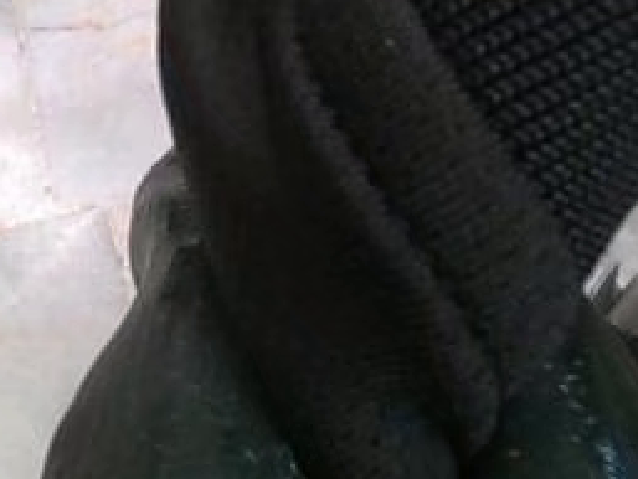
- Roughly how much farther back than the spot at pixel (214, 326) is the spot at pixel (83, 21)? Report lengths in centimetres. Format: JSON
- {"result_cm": 85.5}
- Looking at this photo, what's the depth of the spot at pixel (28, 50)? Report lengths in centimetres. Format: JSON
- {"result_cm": 89.7}
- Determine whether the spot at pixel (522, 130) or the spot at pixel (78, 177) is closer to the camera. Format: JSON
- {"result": "spot at pixel (522, 130)"}
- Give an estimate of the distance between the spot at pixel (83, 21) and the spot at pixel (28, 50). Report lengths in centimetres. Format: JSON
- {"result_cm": 6.0}
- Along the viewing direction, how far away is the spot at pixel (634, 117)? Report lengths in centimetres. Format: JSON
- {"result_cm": 5.9}
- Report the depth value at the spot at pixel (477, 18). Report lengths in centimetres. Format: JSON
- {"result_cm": 5.6}
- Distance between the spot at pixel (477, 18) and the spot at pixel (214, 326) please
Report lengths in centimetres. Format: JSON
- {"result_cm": 2.5}
